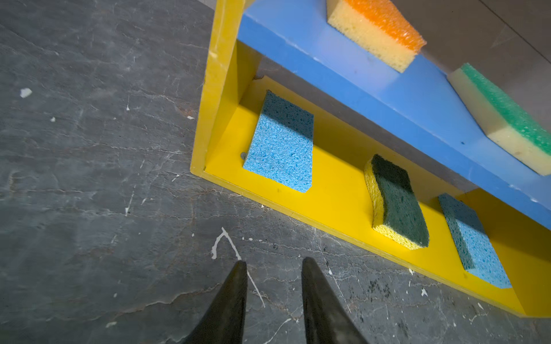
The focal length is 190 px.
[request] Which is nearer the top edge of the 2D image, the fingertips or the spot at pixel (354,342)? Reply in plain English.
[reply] The fingertips are closer to the top edge than the spot at pixel (354,342).
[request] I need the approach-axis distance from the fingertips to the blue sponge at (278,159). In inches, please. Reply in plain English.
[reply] Ignoring sideways offset, the blue sponge at (278,159) is ahead of the fingertips along the tool axis by 5.1 in.
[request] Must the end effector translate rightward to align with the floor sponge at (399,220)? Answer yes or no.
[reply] yes
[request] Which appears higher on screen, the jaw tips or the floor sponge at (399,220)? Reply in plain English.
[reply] The floor sponge at (399,220) is higher in the frame.
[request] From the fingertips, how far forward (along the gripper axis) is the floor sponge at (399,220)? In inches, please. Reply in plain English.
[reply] Projected onto the approach axis, the distance from the fingertips to the floor sponge at (399,220) comes to 4.6 in.
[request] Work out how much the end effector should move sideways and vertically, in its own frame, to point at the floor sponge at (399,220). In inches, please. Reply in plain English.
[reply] To center the floor sponge at (399,220) on the tool axis, the gripper moves 5.9 in right and 2.9 in down.
